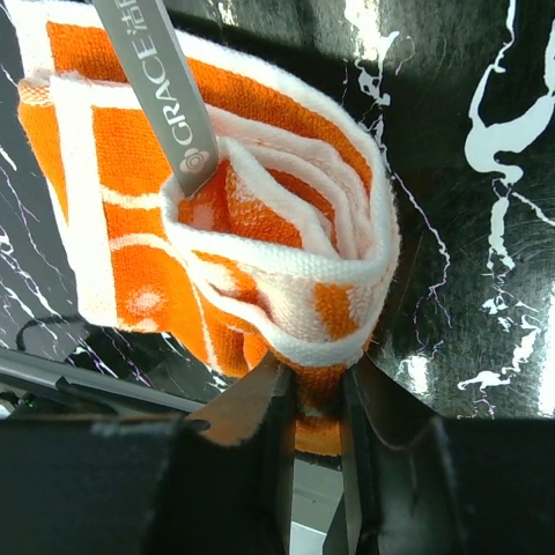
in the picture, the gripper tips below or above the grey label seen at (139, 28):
below
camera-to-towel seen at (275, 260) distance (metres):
0.101
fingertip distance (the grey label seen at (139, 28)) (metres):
0.099
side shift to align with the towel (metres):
0.009 to the left
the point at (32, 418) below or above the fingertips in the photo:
below
